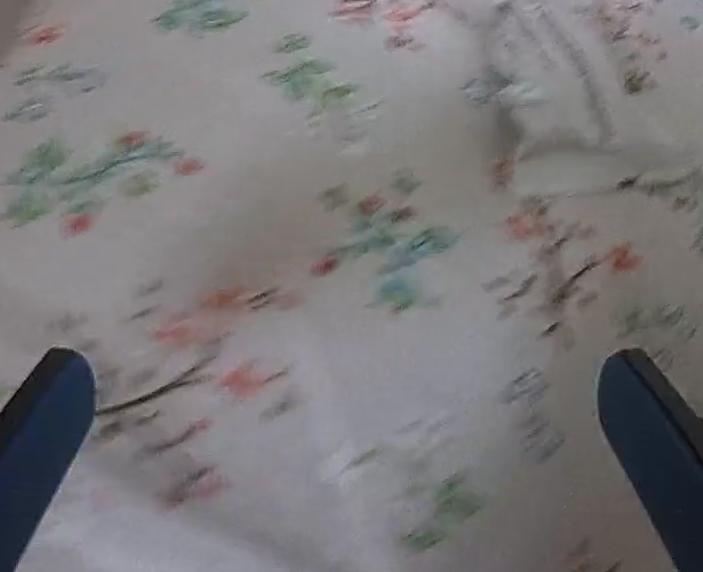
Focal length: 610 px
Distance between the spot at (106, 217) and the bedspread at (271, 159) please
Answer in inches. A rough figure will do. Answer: About 2 in, straight-line.
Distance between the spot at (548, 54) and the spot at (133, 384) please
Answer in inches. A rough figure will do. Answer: About 6 in, straight-line.
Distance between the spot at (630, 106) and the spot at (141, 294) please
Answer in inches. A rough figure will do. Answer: About 6 in, straight-line.
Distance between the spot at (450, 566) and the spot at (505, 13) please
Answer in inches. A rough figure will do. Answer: About 7 in, straight-line.
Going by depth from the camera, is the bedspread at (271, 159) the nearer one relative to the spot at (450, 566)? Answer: no
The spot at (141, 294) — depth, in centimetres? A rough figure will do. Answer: Roughly 15 cm.
